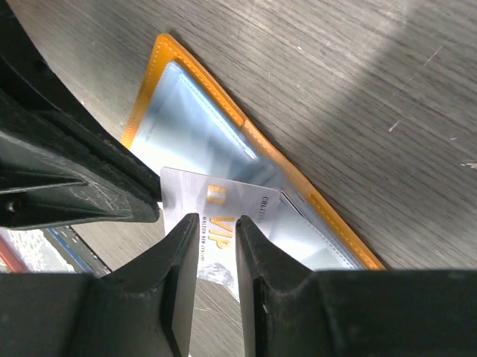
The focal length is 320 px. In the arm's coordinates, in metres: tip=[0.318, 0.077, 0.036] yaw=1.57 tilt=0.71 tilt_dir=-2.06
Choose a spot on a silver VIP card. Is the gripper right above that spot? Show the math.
Silver VIP card: pixel (249, 195)
Going straight down, the gripper lands at: (225, 213)
Error right in the picture ≈ 0.009 m
Error up in the picture ≈ 0.011 m
Picture right, in the arm's axes = (cos(yaw), sin(yaw)) = (cos(1.57), sin(1.57)) = (0.001, 1.000)
Picture up, in the arm's axes = (-sin(yaw), cos(yaw)) = (-1.000, 0.001)
Move = error right × picture right + error up × picture up = 0.009 × (0.001, 1.000) + 0.011 × (-1.000, 0.001) = (-0.011, 0.009) m
Target = tip + move = (0.318, 0.077) + (-0.011, 0.009) = (0.307, 0.086) m
Distance to move = √((-0.011)² + 0.009²) = 0.014 m
Lined up (within 0.02 m)? 0.014 < 0.02, so yes
